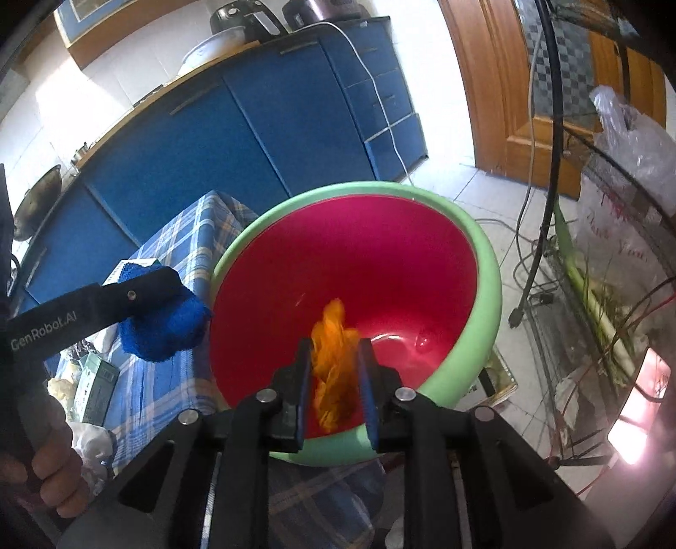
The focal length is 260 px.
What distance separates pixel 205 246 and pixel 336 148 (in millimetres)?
765

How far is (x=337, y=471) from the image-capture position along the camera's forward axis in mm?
188

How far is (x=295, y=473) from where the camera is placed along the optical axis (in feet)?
0.521

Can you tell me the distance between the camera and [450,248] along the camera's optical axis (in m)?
0.201

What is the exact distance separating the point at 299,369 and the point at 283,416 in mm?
23

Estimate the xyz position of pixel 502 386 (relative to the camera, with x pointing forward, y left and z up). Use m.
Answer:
(0.280, -0.229, -0.147)

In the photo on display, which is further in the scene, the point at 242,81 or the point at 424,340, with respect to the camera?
the point at 242,81

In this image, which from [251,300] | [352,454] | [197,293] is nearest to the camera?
[352,454]

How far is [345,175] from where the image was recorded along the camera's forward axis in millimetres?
942

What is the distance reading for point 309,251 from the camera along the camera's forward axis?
296 mm

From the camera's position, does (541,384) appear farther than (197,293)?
Yes

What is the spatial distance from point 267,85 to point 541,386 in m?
1.107

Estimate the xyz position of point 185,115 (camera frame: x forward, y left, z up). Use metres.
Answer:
(0.499, 0.396, 0.432)

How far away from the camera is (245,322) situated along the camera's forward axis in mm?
256

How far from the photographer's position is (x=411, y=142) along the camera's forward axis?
108.1 centimetres

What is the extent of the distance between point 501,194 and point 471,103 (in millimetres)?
393

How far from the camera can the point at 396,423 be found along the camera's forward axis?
0.225 feet
